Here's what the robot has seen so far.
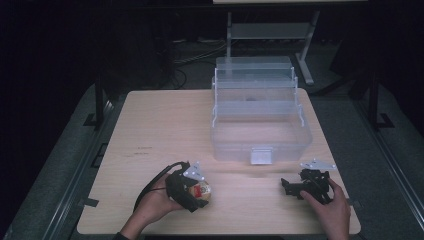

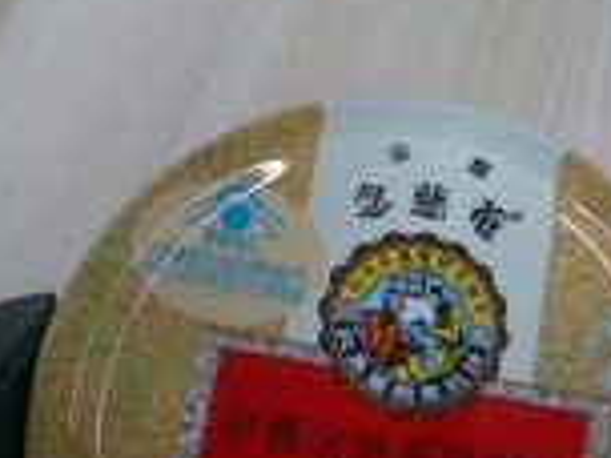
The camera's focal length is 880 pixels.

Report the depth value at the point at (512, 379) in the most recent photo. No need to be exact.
roughly 0.08 metres

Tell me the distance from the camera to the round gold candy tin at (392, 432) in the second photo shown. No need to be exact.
roughly 0.08 metres

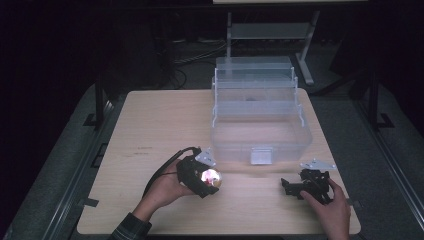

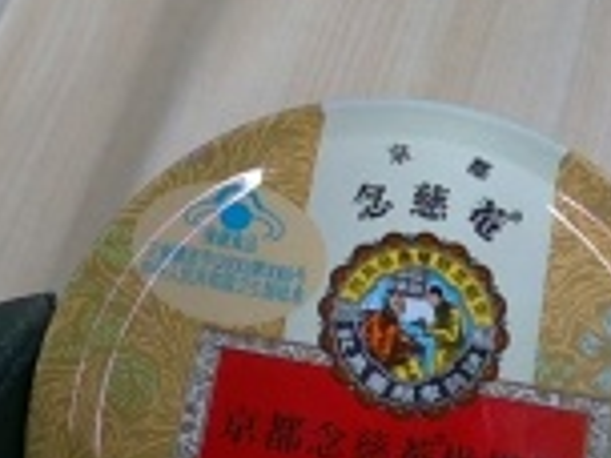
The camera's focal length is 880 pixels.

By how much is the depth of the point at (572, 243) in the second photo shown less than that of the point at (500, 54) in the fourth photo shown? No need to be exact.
0.12 metres

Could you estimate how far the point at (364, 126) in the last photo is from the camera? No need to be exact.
roughly 0.08 metres

